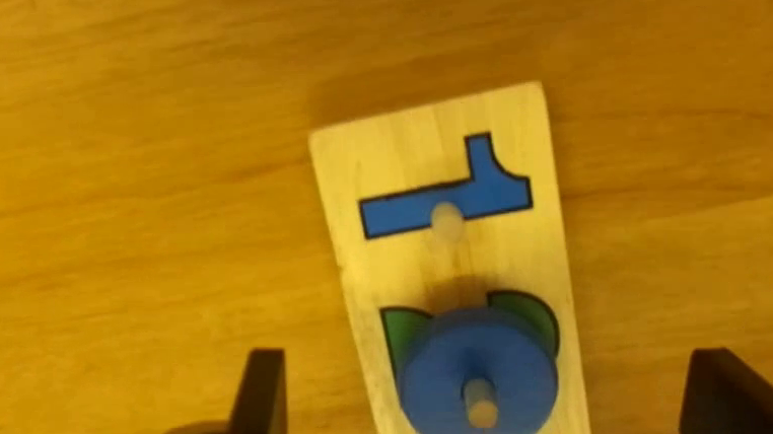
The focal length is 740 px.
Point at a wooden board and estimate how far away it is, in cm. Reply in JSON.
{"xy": [406, 142], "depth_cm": 17.4}
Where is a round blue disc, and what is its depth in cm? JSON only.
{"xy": [430, 385], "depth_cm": 18.2}
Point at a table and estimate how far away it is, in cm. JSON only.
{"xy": [11, 178], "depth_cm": 18.8}
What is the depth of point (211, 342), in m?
0.200
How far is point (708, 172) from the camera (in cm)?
17.8
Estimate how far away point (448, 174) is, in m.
0.176
